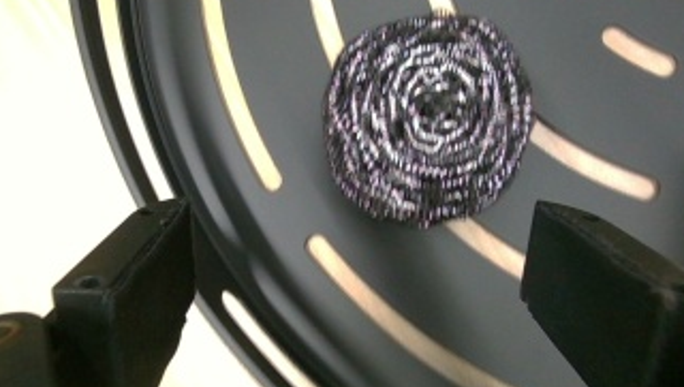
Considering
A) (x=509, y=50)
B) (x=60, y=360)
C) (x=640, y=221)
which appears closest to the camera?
(x=60, y=360)

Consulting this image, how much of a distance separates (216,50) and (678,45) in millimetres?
156

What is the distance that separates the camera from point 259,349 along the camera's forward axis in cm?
16.3

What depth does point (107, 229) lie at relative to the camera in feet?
0.554

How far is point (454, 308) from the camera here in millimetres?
159

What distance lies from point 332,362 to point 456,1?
13.2 cm

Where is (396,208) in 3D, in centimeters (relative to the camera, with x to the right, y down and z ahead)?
(1.5, 0.4, 13.2)

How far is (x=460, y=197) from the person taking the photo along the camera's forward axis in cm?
12.8

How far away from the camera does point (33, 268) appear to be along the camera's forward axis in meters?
0.170

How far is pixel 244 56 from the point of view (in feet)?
0.549

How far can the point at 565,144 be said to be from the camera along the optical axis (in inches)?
6.26

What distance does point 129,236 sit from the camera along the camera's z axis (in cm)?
7.8

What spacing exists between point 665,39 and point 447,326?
0.390 ft

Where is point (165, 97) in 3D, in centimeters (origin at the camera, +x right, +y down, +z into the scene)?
(-6.5, -3.5, 16.6)

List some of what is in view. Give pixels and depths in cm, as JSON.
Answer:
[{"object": "scrubbing ball", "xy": [432, 114], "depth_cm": 12.3}]

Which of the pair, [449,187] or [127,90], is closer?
[449,187]

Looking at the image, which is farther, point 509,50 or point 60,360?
point 509,50

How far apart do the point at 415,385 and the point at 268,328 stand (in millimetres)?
54
